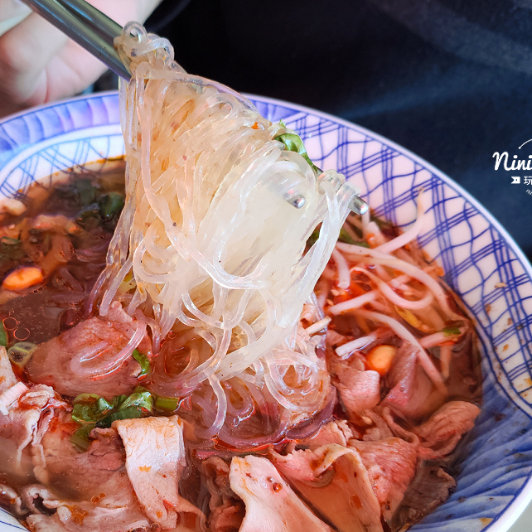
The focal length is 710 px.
### How far away from the viewer does the thin sliced pork located at x=79, y=343 sit?
203 millimeters.

### How far from the camera would you say the spot at x=45, y=301 is?
222 millimeters.

### Is the camera more than 100 millimeters away from the spot at x=273, y=337? Yes or no?
Yes.

### What's the z-distance of the spot at x=355, y=162 from the camera?
250 millimeters.

### what is distance of the spot at x=118, y=350 to the camera
203 millimeters.

